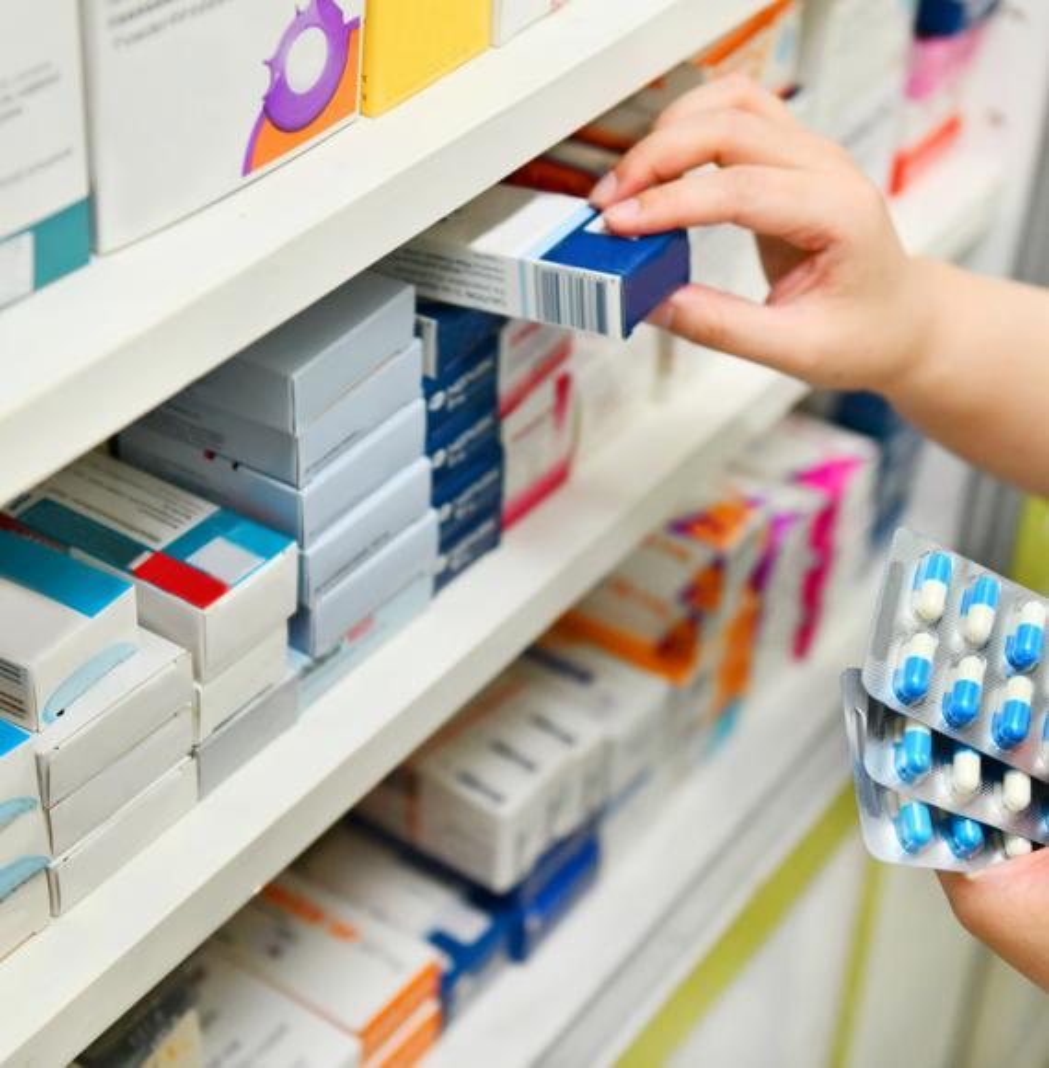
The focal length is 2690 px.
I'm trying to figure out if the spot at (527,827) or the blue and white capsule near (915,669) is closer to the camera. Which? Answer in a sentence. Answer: The blue and white capsule near (915,669) is the nearer one.
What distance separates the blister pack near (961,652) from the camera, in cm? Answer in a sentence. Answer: I'd estimate 74.9 centimetres.
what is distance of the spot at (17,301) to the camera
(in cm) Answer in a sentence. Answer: Its depth is about 65.3 centimetres.
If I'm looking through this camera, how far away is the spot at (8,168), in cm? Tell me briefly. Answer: About 63.0 centimetres.
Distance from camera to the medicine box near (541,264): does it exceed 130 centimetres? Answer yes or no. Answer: No
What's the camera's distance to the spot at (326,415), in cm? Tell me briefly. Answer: Around 75.2 centimetres.
